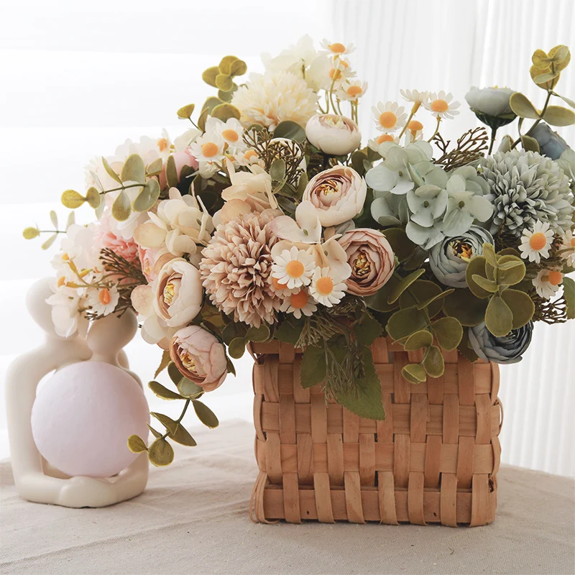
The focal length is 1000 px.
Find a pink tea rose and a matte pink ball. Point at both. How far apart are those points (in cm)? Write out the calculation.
Pink tea rose: pixel (199, 356), depth ≈ 56.5 cm
Matte pink ball: pixel (89, 419), depth ≈ 65.0 cm
Gap across the image ≈ 9.1 cm
Depth gap = 65.0 − 56.5 = 8.5 cm
Straight-line distance = √(gap across the image² + depth gap²) = √(9.1² + 8.5²) = 12.5 cm
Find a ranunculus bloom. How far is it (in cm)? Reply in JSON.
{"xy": [178, 292], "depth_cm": 55.8}
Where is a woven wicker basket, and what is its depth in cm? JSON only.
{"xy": [377, 453], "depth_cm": 62.0}
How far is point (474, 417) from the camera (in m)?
0.613
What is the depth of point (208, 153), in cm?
58.1
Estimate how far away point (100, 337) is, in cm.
68.8
